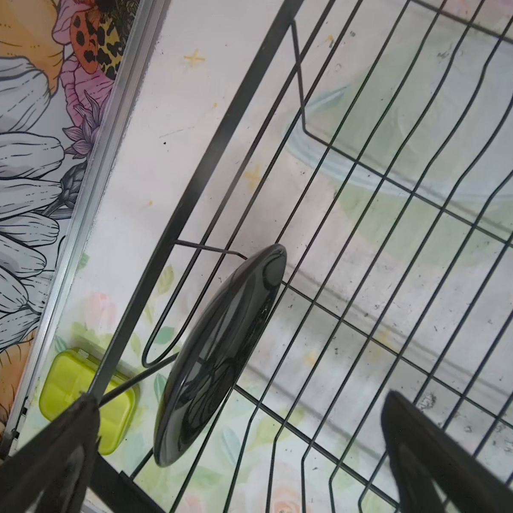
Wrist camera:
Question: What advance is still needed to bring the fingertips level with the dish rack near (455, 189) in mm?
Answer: About 179 mm along the axis.

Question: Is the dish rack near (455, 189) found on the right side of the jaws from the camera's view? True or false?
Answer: True

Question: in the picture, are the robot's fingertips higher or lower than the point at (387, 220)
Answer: In the picture, the robot's fingertips appear lower than the point at (387, 220).

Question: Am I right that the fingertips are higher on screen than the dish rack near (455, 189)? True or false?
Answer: False.

